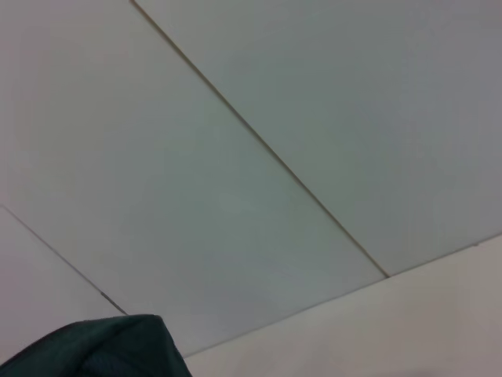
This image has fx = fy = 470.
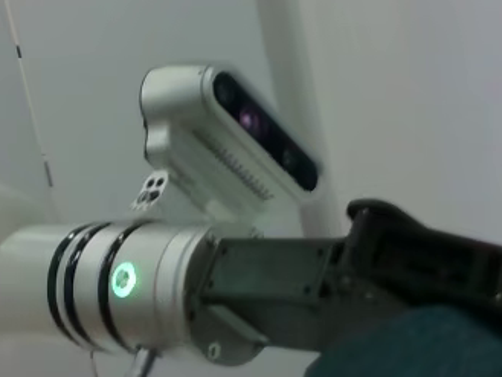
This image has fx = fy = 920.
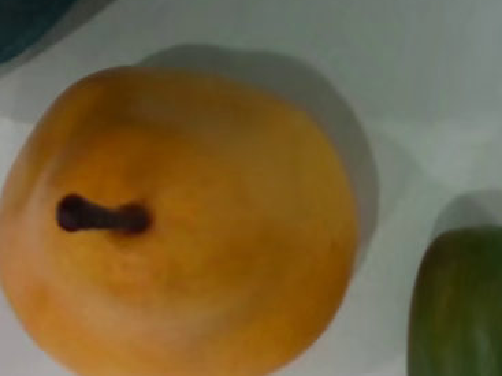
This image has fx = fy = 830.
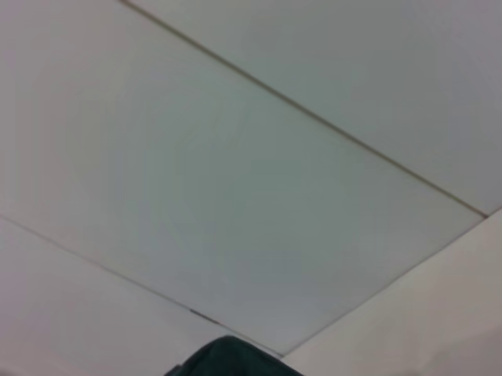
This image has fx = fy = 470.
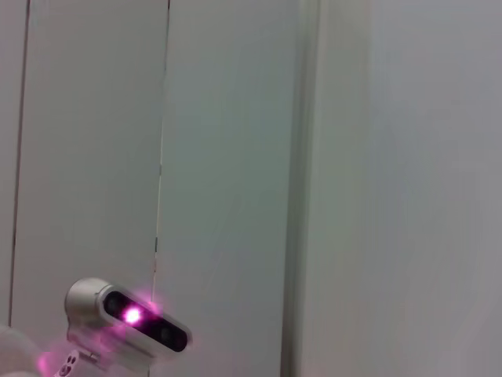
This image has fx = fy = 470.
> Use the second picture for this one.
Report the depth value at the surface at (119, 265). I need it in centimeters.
roughly 37.2 centimeters
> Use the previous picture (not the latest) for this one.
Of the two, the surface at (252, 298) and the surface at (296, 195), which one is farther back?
the surface at (252, 298)
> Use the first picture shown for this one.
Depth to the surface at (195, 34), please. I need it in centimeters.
roughly 38.3 centimeters
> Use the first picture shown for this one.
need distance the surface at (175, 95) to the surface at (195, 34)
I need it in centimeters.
roughly 6.1 centimeters
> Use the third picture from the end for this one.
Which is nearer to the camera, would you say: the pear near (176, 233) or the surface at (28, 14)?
the pear near (176, 233)
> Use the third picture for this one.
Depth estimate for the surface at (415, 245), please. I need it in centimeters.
roughly 21.3 centimeters
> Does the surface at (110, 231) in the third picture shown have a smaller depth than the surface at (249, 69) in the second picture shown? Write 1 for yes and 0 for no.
1
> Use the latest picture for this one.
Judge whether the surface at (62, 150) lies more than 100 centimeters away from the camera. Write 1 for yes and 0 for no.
1
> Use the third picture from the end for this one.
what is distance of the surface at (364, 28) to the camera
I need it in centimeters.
roughly 21.7 centimeters
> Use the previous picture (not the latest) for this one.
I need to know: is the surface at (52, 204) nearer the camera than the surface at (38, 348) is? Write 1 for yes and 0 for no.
1
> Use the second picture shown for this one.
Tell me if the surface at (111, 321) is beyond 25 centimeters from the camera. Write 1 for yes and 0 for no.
1
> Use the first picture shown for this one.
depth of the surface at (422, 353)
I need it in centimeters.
roughly 34.4 centimeters
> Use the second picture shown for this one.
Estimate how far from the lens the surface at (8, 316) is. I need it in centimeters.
roughly 41.8 centimeters
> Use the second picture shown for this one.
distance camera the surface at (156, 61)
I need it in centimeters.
roughly 145.3 centimeters
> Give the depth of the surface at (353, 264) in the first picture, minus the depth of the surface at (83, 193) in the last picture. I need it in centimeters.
-94.3 centimeters
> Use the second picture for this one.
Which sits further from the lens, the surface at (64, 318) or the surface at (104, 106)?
the surface at (104, 106)
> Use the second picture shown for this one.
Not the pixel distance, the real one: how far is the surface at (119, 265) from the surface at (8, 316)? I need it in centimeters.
roughly 8.0 centimeters
